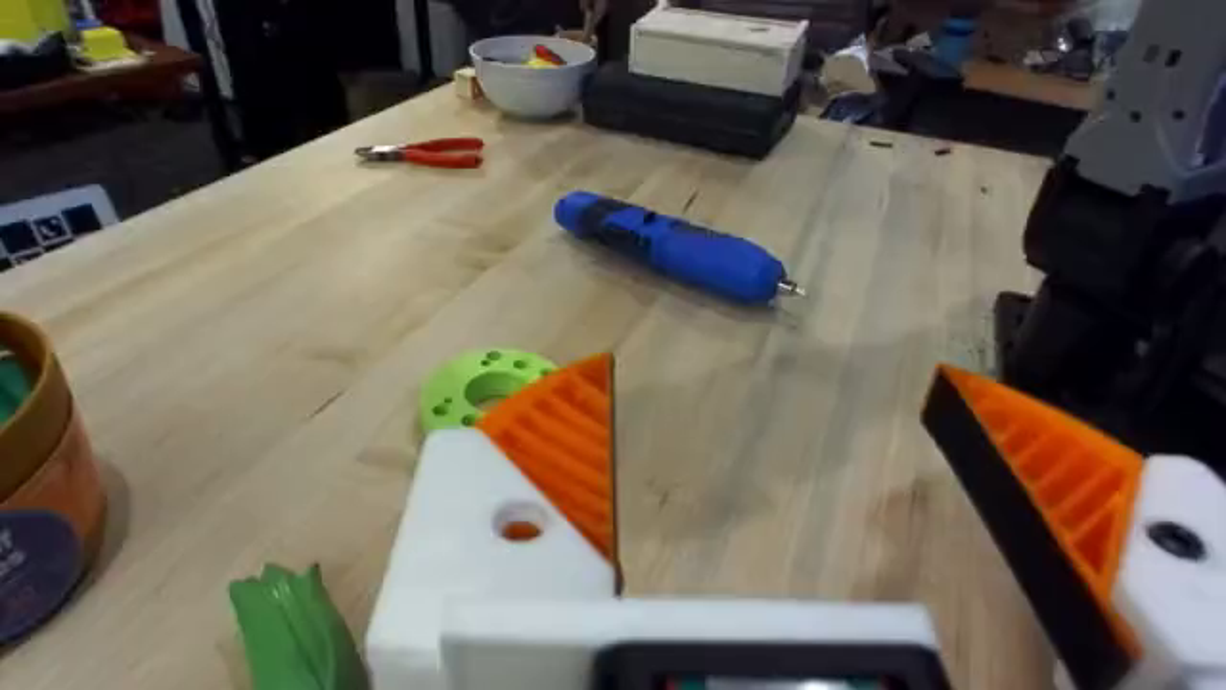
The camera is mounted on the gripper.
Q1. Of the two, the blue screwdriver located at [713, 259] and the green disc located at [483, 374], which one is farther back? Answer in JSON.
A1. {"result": "blue screwdriver"}

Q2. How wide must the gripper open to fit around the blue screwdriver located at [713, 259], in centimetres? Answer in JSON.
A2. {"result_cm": 4.5}

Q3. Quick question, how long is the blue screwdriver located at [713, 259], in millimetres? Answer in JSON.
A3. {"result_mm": 217}

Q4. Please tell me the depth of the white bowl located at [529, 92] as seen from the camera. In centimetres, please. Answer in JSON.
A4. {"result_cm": 81.7}

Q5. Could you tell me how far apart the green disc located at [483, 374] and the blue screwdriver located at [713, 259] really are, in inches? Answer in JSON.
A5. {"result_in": 7.9}

